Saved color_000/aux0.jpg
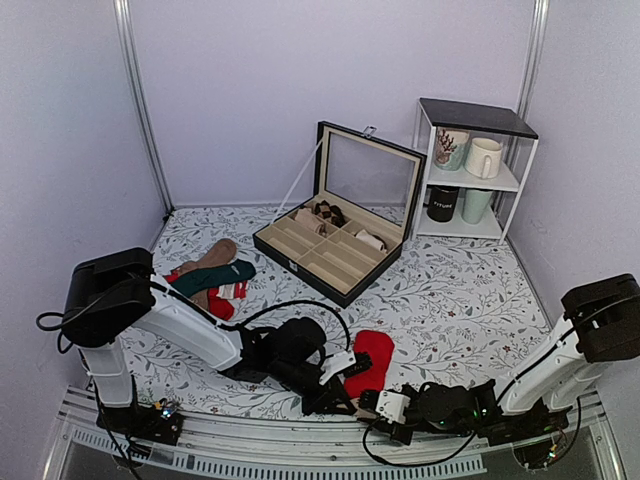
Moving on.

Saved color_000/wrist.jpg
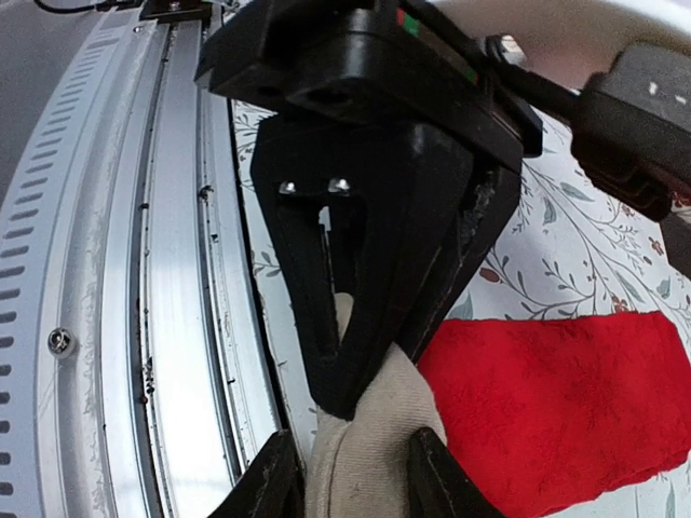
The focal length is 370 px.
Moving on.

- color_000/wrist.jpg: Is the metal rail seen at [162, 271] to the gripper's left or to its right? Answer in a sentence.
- To bring the tool in line with the metal rail seen at [162, 271], nudge it left.
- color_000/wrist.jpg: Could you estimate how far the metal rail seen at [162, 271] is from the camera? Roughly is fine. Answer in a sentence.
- The distance between the lens and the metal rail seen at [162, 271] is 13 cm.
